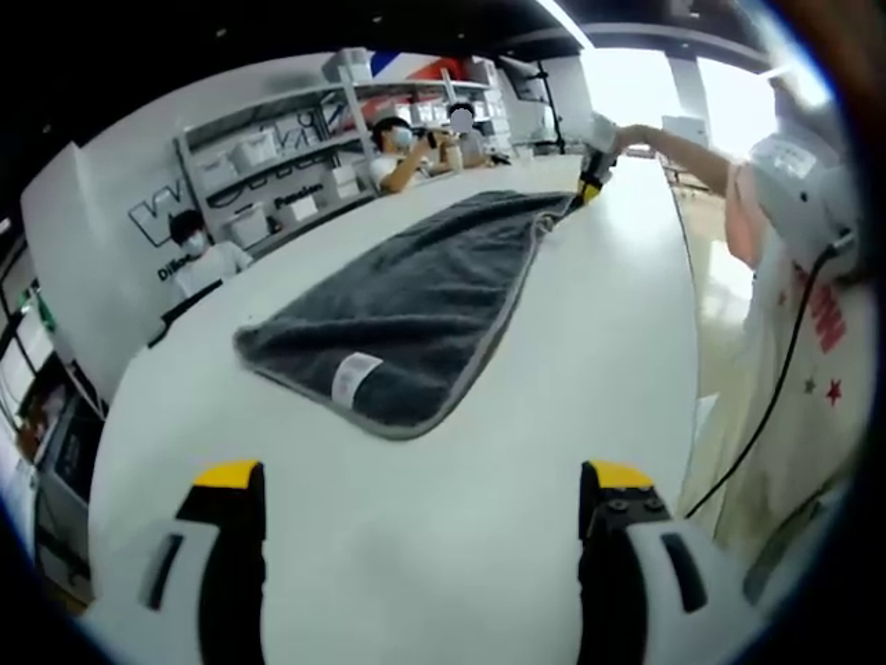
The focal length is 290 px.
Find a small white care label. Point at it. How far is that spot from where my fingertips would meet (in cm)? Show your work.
Where the fingertips would meet: at (428, 445), depth ≈ 12.4 cm
Small white care label: at (355, 367), depth ≈ 24.1 cm
Ahead = object depth - fingertip depth = 24.1 - 12.4 = 11.7 cm
Right of the fingertips ≈ -6.5 cm
Down from the fingertips ≈ -2.0 cm
Straight-line distance = √(ahead² + right² + down²) = √(11.7² + (-6.5)² + (-2.0)²) = 13.5 cm
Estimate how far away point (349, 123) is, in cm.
266.8
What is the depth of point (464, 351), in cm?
23.0
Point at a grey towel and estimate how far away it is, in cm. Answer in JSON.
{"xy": [392, 338], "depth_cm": 26.8}
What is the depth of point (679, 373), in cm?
16.1
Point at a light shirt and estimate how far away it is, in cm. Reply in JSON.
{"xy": [223, 259], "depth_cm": 136.1}
